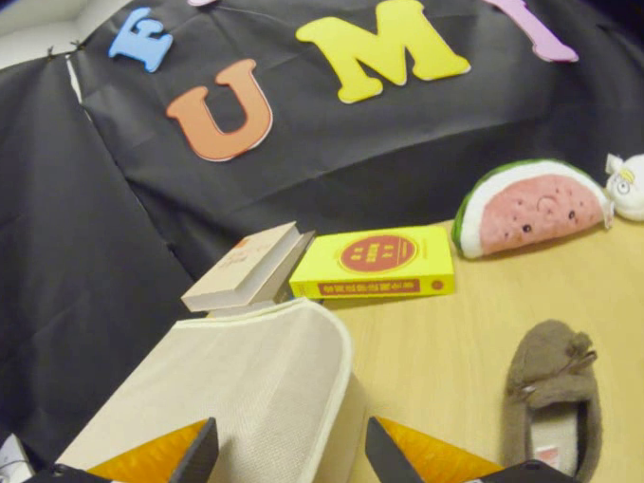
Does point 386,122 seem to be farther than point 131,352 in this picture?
No

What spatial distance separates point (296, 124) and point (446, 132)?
374mm

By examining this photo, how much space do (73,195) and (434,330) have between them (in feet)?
3.53

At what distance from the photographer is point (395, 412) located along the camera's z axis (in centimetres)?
27.3

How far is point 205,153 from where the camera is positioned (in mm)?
842

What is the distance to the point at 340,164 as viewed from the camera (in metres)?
0.76

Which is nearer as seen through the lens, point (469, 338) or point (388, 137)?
point (469, 338)

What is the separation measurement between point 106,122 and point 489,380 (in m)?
1.27

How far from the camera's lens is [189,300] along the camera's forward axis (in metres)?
0.54

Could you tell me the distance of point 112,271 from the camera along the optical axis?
0.82 m

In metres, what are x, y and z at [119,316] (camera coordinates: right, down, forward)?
(-0.658, 0.256, 0.804)

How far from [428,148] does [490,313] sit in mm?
489

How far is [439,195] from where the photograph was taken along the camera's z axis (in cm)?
72.0

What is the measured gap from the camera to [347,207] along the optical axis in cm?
79.9

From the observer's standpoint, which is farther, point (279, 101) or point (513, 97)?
point (279, 101)

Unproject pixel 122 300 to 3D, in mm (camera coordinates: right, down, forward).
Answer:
(-651, 199, 829)

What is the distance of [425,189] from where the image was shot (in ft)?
2.37

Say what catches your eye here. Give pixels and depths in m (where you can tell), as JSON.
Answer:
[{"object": "watermelon plush", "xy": [529, 206], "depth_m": 0.403}, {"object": "pale book", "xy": [245, 270], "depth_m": 0.535}, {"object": "yellow book", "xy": [373, 264], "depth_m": 0.487}, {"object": "cream box", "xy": [245, 414]}, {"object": "table", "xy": [444, 356], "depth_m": 0.327}]
